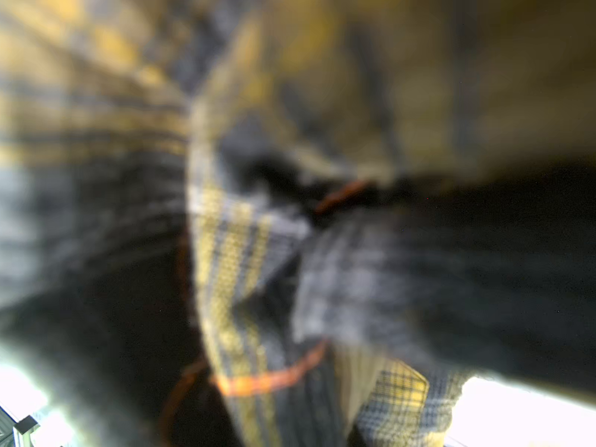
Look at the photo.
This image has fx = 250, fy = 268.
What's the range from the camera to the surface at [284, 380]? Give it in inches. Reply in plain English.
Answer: Seen from the camera, the surface at [284, 380] lies at a depth of 1.8 inches.
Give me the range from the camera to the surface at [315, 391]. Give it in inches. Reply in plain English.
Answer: The distance between the lens and the surface at [315, 391] is 1.8 inches.
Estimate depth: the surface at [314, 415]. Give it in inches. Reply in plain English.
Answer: The range from the camera to the surface at [314, 415] is 2.6 inches.
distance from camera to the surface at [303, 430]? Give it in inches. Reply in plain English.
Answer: The distance between the lens and the surface at [303, 430] is 2.2 inches.
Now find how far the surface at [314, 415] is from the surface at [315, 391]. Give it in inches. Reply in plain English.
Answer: From the surface at [315, 391] to the surface at [314, 415] it is 1.0 inches.
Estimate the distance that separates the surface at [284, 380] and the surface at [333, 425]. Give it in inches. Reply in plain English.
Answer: The 3D distance between the surface at [284, 380] and the surface at [333, 425] comes to 0.6 inches.
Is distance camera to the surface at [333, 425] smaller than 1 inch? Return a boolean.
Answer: False
